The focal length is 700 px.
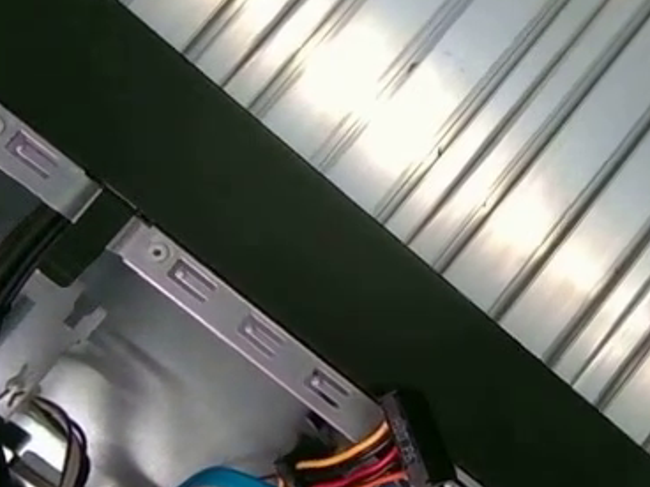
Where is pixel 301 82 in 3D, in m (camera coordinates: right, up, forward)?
(-0.011, 0.080, 0.357)

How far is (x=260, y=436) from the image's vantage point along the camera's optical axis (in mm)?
350

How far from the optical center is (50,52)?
0.173m

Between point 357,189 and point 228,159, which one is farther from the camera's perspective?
point 357,189

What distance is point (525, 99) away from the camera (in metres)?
0.367

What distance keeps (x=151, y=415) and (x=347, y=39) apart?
0.210 meters

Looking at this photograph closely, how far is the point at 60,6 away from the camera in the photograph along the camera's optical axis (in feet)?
0.567

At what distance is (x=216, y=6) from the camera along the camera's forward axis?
0.354 meters

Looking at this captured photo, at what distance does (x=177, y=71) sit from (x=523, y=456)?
0.439ft

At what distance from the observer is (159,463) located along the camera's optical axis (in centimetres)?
34.7

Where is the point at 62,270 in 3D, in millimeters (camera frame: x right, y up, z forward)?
(-63, -7, 177)

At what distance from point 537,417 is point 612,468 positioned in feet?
0.090

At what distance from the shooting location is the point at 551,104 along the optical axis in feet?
1.209

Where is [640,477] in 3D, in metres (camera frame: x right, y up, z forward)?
(0.089, -0.066, 0.186)

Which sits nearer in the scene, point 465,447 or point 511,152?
point 465,447

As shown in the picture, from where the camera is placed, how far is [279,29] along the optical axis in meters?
0.356

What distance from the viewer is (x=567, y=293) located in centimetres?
37.0

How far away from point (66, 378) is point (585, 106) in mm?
299

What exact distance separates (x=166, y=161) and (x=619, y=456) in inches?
5.69

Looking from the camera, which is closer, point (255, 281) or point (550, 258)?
point (255, 281)

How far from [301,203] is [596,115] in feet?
0.832
